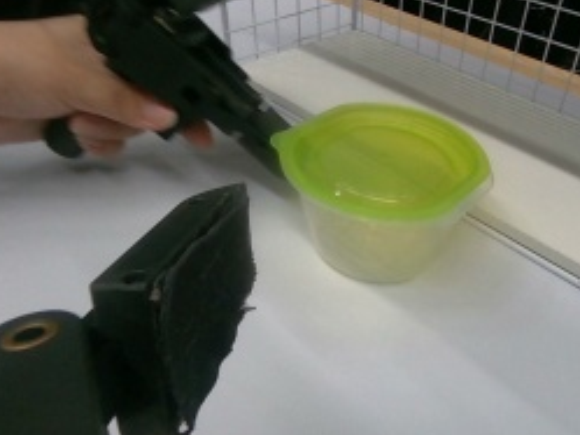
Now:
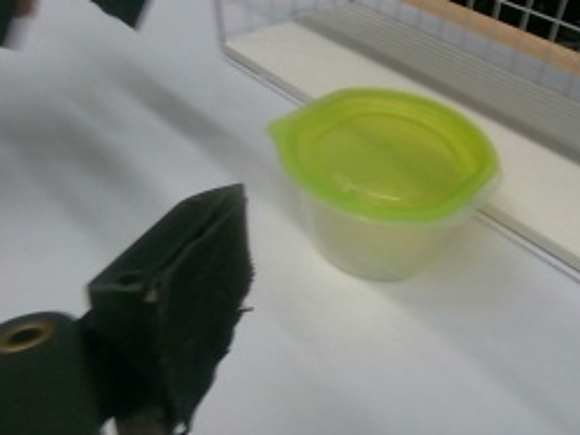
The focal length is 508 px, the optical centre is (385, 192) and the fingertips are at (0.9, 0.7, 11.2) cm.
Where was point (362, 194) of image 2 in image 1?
[359, 197]
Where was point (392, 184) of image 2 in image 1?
[388, 189]
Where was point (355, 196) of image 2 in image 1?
[353, 199]
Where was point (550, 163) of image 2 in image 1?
[545, 174]
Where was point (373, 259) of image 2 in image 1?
[372, 262]
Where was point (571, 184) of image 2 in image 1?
[565, 193]
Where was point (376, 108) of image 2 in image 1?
[374, 121]
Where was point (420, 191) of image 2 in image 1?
[415, 195]
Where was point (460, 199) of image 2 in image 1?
[453, 200]
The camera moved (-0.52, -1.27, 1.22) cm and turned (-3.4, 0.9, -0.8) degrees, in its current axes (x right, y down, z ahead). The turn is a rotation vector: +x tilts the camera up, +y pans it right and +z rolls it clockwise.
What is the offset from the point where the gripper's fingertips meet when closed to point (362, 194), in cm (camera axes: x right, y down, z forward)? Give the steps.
In image 1: (359, 197)
Lens distortion: small
Without the rotation = (359, 197) rotated by (3.4, -0.9, 0.8) degrees = (351, 166)
Disparity in y = 166 − 194 = -28 px
Pixels from centre = 166 − 192 = -26 px
Depth = (focal length × move down − pixels from centre × move ahead) ÷ disparity = (508 × (-1.27) − (-26) × 1.22) ÷ (-28) = (-645.16 − (-31.72)) ÷ (-28) = -613.44 ÷ (-28) = 21.9 cm
Right of the camera = (x − centre x) × depth ÷ focal length = (362 − 385) × 21.9 ÷ 508 = -1.0 cm
Down from the camera = (y − centre y) × depth ÷ focal length = (194 − 192) × 21.9 ÷ 508 = 0.1 cm
Offset = (right, down, depth) − fingertips = (-1.0, 0.1, 21.9) − (0.9, 0.7, 11.2) = (-1.9, -0.6, 10.7) cm
Would the fingertips close on that exact spot? no
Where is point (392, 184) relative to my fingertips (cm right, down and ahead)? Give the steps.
In image 1: (388, 189)
Lens distortion: small
Without the rotation = (388, 189) rotated by (3.4, -0.9, 0.8) degrees = (380, 159)
Disparity in y = 159 − 184 = -25 px
Pixels from centre = 159 − 192 = -33 px
Depth = (focal length × move down − pixels from centre × move ahead) ÷ disparity = (508 × (-1.27) − (-33) × 1.22) ÷ (-25) = (-645.16 − (-40.26)) ÷ (-25) = -604.9 ÷ (-25) = 24.2 cm
Right of the camera = (x − centre x) × depth ÷ focal length = (392 − 385) × 24.2 ÷ 508 = 0.3 cm
Down from the camera = (y − centre y) × depth ÷ focal length = (184 − 192) × 24.2 ÷ 508 = -0.4 cm
Offset = (right, down, depth) − fingertips = (0.3, -0.4, 24.2) − (0.9, 0.7, 11.2) = (-0.6, -1.1, 13.0) cm
Would the fingertips close on that exact spot? no
